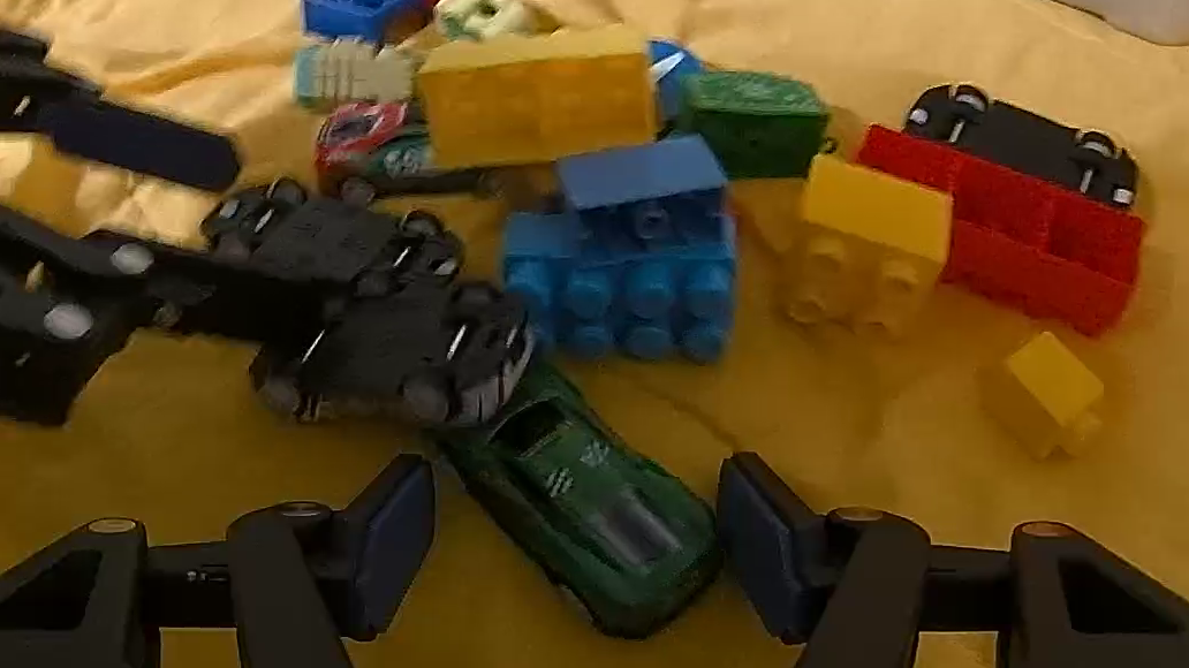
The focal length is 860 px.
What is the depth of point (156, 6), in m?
0.308
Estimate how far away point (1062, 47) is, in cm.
24.8
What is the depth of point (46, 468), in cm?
17.0
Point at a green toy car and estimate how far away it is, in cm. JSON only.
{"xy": [616, 532], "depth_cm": 14.4}
